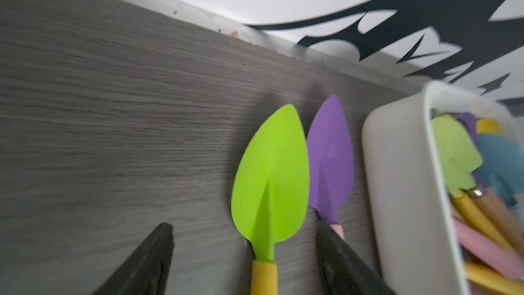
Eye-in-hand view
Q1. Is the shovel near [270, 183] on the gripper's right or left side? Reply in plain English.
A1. That's right.

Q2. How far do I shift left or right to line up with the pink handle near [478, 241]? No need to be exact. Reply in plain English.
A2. About 27 centimetres to the right.

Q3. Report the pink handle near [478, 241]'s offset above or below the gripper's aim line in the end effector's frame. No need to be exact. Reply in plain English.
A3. Move 13 centimetres down.

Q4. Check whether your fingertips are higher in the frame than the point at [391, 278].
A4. Yes.

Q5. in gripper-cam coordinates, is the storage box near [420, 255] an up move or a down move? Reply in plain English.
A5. Down, in its own frame.

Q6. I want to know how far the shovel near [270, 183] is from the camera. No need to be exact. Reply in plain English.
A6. Roughly 16 centimetres from the viewpoint.

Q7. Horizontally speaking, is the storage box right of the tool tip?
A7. yes

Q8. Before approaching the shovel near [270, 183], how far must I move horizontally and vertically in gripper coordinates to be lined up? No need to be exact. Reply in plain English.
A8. It's 3 centimetres to the right and 3 centimetres down in the gripper's frame.

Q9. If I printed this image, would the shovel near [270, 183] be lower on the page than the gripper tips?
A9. No.

